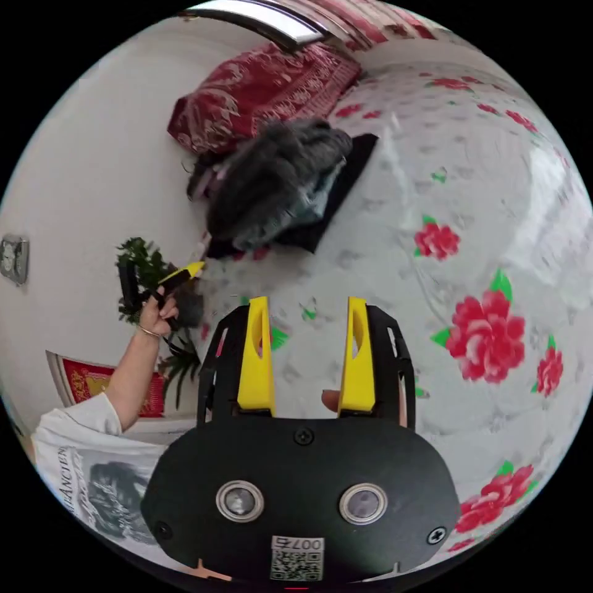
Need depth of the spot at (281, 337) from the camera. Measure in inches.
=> roughly 14.9 in
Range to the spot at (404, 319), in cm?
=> roughly 22.9 cm
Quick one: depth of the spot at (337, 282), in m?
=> roughly 0.320 m
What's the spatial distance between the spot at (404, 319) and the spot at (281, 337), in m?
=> roughly 0.251 m
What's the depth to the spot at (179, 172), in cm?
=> roughly 65.6 cm
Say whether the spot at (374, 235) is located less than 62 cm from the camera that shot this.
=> yes
